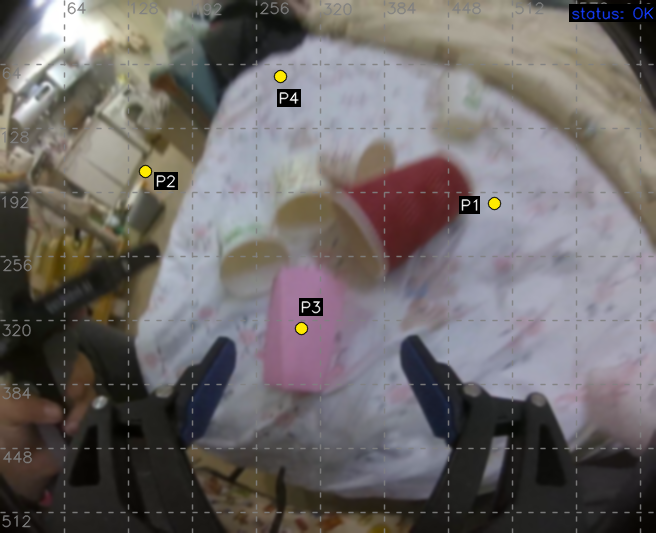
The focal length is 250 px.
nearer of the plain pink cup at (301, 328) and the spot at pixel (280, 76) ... plain pink cup at (301, 328)
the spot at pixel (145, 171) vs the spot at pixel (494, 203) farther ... spot at pixel (145, 171)
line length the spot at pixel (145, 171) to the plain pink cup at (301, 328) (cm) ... 257
